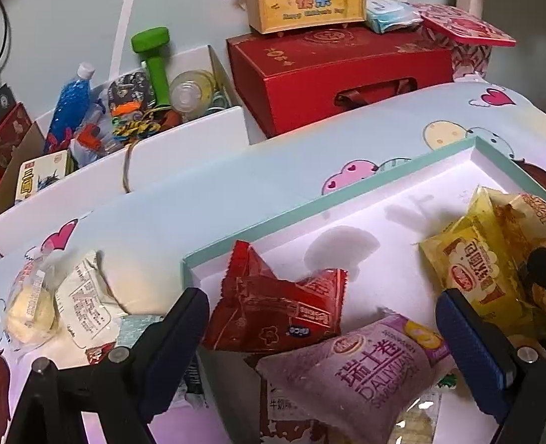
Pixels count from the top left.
| pixel (453, 265) depth from viewpoint | 162 mm |
| pixel (330, 439) vs pixel (202, 135) closest | pixel (330, 439) |
| pixel (508, 182) distance from viewpoint | 224 mm |
| 3D dist pixel (202, 135) to pixel (508, 182) | 319 mm |
| pixel (84, 320) observed depth | 205 mm |
| pixel (84, 320) → pixel (330, 439) length | 200 mm |
